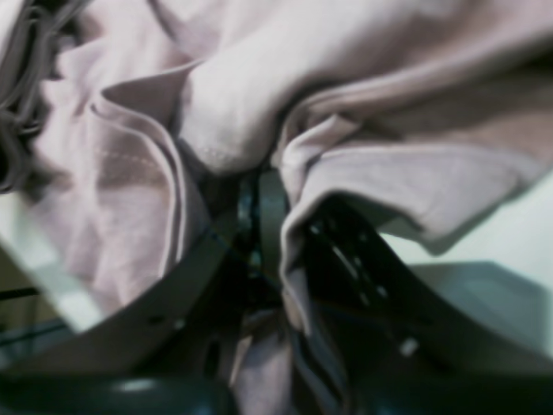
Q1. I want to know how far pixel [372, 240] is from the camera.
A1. 0.078 m from the camera.

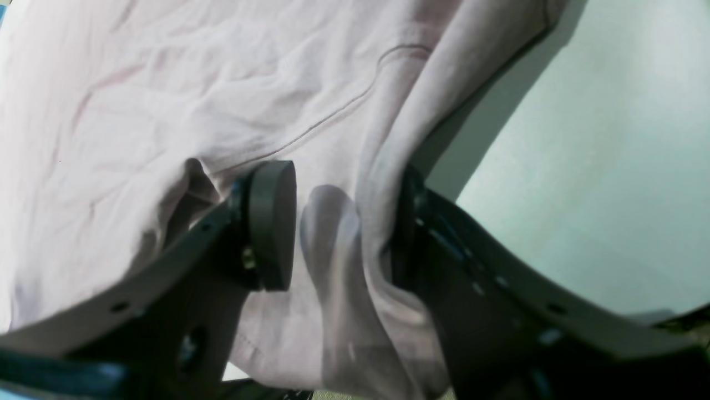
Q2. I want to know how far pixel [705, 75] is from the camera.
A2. 0.089 m from the camera.

